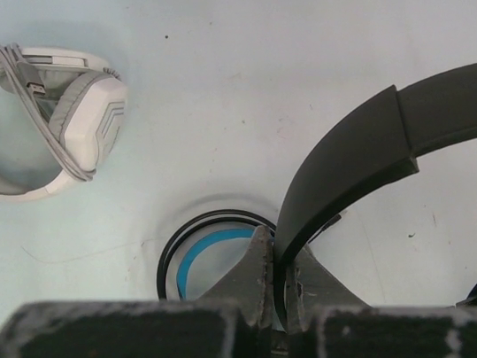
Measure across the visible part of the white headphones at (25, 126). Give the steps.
Physical size: about 17.1 cm
Endpoints: (15, 199), (37, 47)
Size in pixels = sqrt((37 - 15)^2 + (199 - 47)^2) = 154 px
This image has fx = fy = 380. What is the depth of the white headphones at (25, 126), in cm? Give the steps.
Depth = focal length * physical size / size in pixels = 380 * 17.1 / 154 = 42.2 cm
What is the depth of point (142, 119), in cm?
51.5
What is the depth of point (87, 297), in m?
0.46
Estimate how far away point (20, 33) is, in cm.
50.5
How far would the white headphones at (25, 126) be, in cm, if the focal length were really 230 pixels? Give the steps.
Depth = focal length * physical size / size in pixels = 230 * 17.1 / 154 = 25.5 cm
